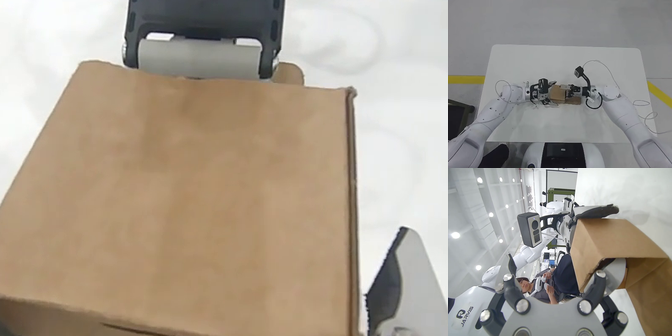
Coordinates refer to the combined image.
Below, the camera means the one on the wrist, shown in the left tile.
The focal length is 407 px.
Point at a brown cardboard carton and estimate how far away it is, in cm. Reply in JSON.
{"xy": [187, 163], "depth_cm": 10.3}
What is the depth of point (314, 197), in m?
0.10
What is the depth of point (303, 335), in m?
0.08
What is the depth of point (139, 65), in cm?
13.1
